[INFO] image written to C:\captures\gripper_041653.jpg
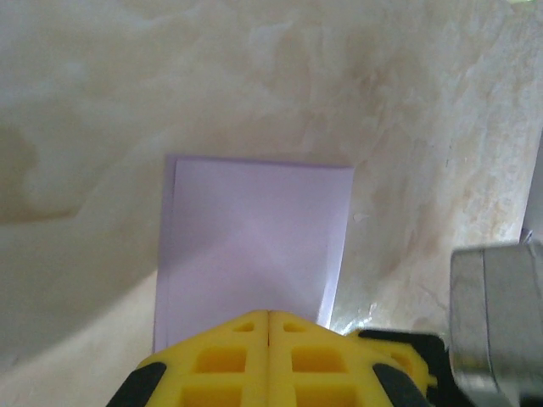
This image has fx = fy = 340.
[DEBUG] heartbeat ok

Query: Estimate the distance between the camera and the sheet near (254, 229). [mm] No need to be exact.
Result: Somewhere near 129 millimetres.
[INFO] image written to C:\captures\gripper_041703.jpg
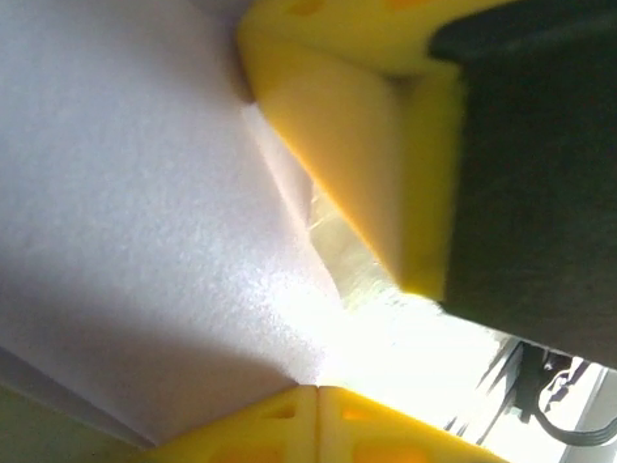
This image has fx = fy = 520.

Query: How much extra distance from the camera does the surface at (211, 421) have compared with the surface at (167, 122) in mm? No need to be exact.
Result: That's about 20 millimetres.
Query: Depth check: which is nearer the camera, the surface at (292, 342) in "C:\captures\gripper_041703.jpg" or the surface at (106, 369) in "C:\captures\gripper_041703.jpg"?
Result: Pretty sure it's the surface at (106, 369) in "C:\captures\gripper_041703.jpg".
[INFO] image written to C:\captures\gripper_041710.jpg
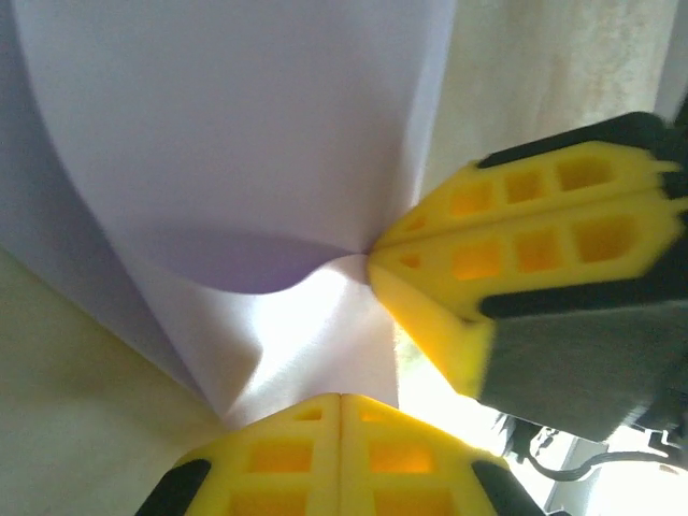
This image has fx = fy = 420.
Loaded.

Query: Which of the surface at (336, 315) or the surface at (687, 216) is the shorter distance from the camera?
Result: Looks like the surface at (687, 216).
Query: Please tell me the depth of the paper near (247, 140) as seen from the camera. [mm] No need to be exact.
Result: It's roughly 74 millimetres from the lens.
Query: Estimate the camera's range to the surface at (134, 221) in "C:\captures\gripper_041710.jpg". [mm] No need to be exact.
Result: Roughly 62 millimetres.
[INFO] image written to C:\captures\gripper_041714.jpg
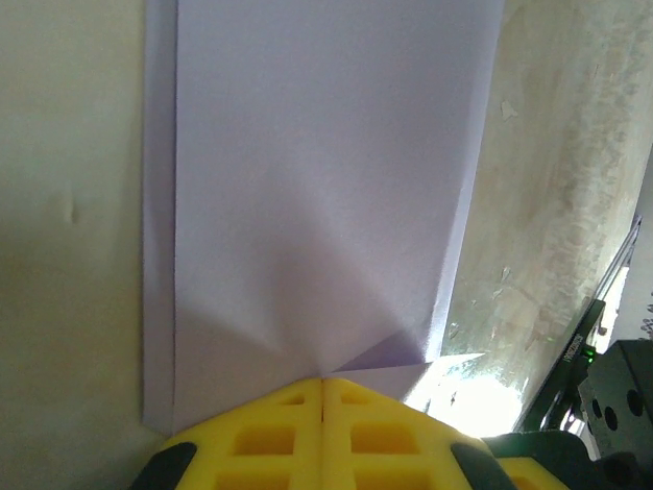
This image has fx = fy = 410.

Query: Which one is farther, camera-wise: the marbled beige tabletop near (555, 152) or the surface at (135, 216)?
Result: It's the marbled beige tabletop near (555, 152).
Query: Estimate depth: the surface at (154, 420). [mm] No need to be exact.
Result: Around 64 millimetres.
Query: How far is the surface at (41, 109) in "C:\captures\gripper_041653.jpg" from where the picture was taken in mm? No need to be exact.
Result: The depth is 76 millimetres.
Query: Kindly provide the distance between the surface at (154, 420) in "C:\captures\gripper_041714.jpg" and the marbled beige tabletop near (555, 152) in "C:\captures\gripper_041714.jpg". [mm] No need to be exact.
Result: 198 millimetres
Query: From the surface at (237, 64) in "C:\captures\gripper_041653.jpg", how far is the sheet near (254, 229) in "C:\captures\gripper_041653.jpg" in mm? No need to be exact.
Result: 59 millimetres or so.
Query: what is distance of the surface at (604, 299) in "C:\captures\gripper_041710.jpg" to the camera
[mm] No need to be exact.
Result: It's about 68 millimetres away.
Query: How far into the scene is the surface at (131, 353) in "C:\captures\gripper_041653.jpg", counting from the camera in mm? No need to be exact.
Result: Its depth is about 105 millimetres.
